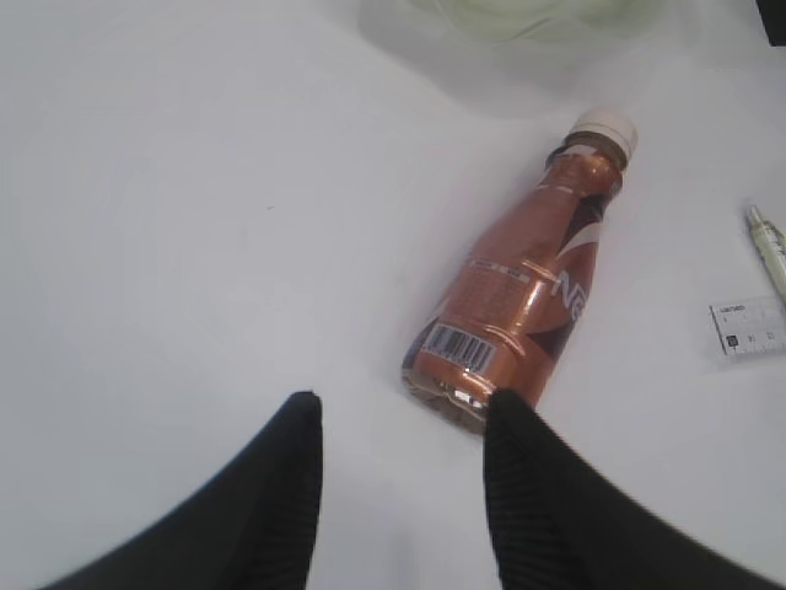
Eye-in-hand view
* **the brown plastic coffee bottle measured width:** 5.2cm
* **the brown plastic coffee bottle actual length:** 16.4cm
